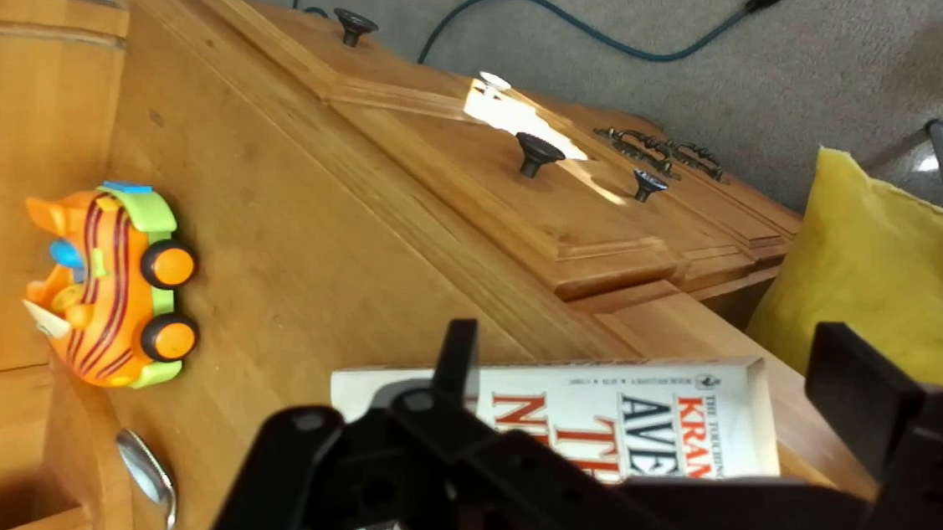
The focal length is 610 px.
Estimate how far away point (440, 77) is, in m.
0.526
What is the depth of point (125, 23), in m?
0.396
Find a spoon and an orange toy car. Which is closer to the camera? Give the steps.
Spoon: pixel (149, 475), depth ≈ 40.4 cm
Orange toy car: pixel (112, 285), depth ≈ 34.3 cm
Compare the depths: 34.3 < 40.4
Answer: orange toy car
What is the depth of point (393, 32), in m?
1.358
